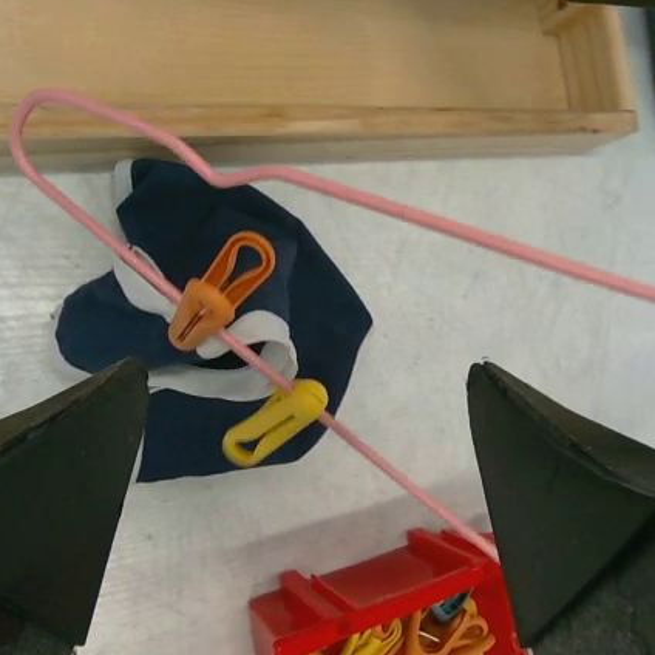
How far off is the yellow clip @ (288, 413) from whoever took this picture, in cm? Leave out the unit. -> 23.5
Can you see if the yellow clip @ (288, 413) is left of the fingertips? -> yes
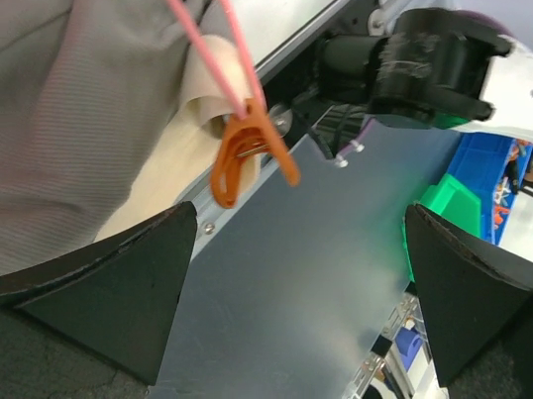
How far off is the cloth @ (93, 42) from whoever took this picture, in cm? Leave out the unit. -> 15.3
Can you see if the cloth @ (93, 42) is left of the fingertips? -> yes
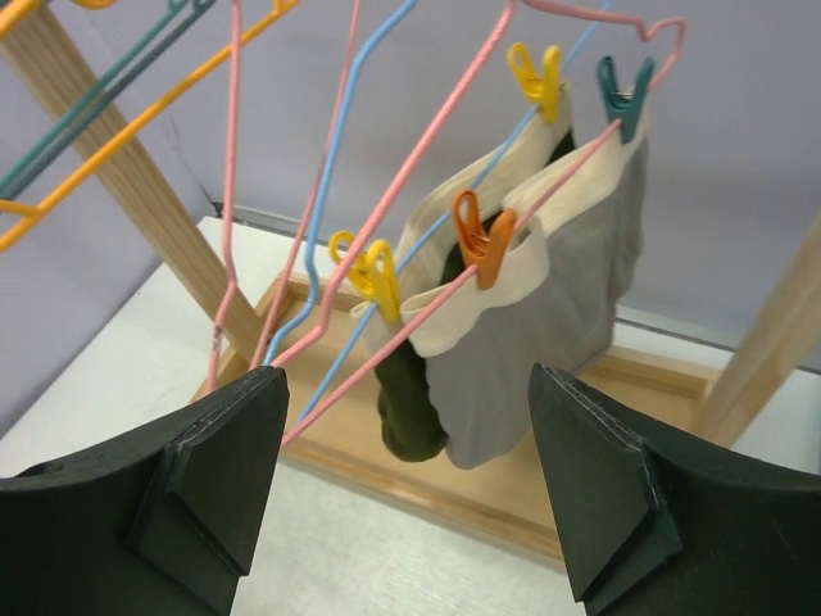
How far off is the yellow clip @ (377, 285) from whoever took this picture, in cm? Leave out the unit. -> 25.8
Can you see if the yellow clip @ (377, 285) is left of the fingertips? -> yes
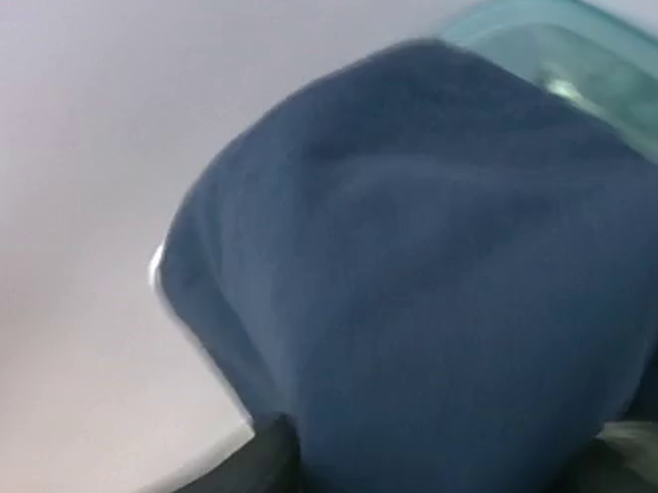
How far off is the cloth @ (426, 265) from whoever took this picture, in cm? Leave out the unit. -> 13.2
